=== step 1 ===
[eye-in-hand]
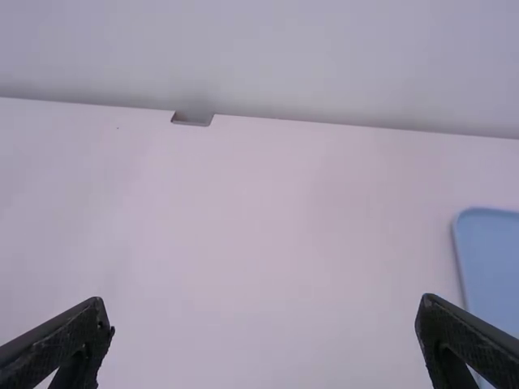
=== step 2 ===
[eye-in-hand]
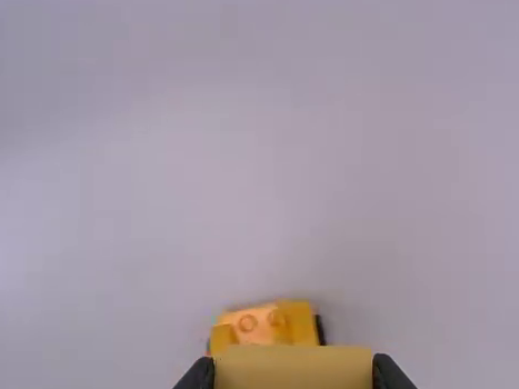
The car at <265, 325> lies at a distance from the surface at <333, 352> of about 5.4 inches.
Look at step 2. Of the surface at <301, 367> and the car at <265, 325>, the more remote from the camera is the car at <265, 325>.
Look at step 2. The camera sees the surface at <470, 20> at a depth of 9.6 inches.
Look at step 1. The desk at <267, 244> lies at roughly 14.1 inches from the camera.
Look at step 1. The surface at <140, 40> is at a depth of 18.0 inches.
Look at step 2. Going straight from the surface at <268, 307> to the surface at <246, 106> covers 4.6 inches.
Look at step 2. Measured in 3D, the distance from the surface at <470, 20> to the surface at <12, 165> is 11.2 inches.
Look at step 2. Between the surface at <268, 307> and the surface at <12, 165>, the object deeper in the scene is the surface at <12, 165>.
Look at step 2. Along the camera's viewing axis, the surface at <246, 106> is 10.2 inches out.
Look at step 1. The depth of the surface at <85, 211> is 15.7 inches.
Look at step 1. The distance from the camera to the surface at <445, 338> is 3.1 inches.
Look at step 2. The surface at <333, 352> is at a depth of 3.4 inches.
